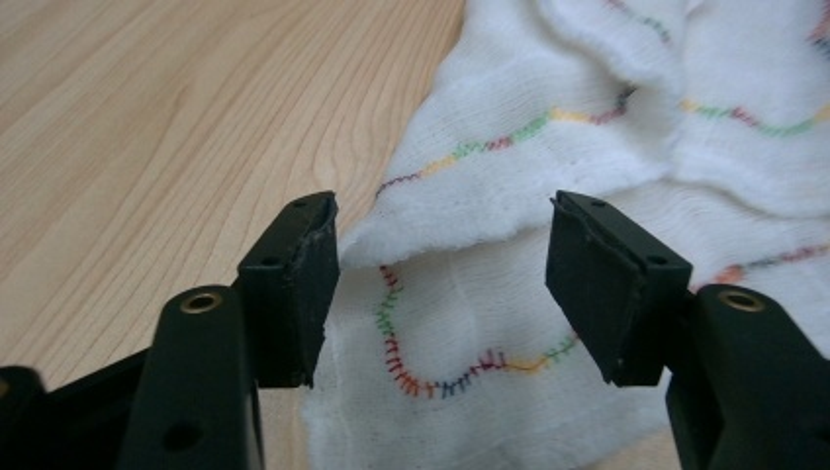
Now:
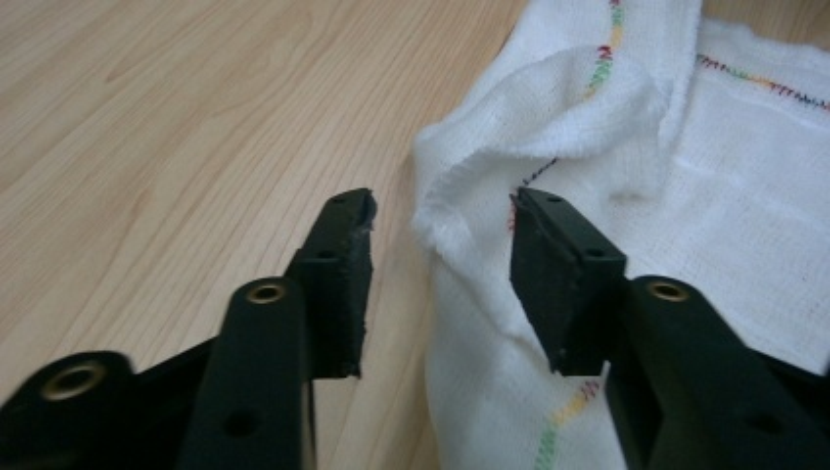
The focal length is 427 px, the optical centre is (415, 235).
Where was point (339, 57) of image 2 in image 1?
out of view
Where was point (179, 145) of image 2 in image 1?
[217, 45]
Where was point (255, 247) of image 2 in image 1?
[296, 131]
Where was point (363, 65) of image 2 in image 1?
out of view
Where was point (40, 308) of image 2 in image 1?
[92, 189]
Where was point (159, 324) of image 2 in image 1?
[205, 200]
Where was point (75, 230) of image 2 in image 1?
[120, 122]
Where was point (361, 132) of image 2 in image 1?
[397, 27]
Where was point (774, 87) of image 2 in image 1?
out of view
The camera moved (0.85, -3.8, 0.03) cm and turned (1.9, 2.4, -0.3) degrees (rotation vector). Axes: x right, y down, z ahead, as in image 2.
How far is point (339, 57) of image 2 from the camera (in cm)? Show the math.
In image 1: out of view, so can't triangulate
Depth ≈ 20.3 cm
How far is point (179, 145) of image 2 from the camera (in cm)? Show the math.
In image 1: (217, 45)
Lens distortion: small
With the camera's turn undone = (217, 45) rotated by (-1.9, -2.4, 0.3) degrees = (199, 57)
Disparity in y = 57 - 145 = -88 px
Pixels from centre = 57 - 235 = -178 px
Depth = (focal length * move down - pixels from centre * move ahead) / disparity = (427 * (-3.8) - (-178) * 0.03) / (-88) = (-1622.6 - (-5.34)) / (-88) = -1617.26 / (-88) = 18.4 cm
